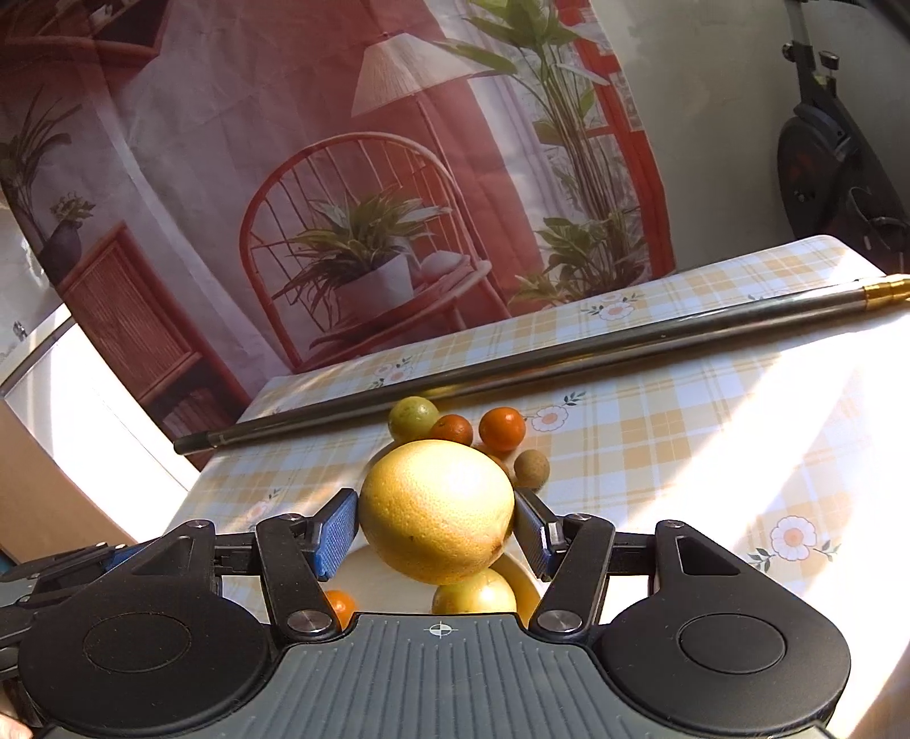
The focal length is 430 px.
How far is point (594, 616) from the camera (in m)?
0.058
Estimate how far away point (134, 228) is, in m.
0.552
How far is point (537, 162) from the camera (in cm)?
73.1
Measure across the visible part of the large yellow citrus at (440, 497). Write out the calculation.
Actual size ≈ 4.6 cm
Edges: (409, 576), (462, 444)
Size in the image = √((462 − 409)² + (576 − 444)²) = 142 px
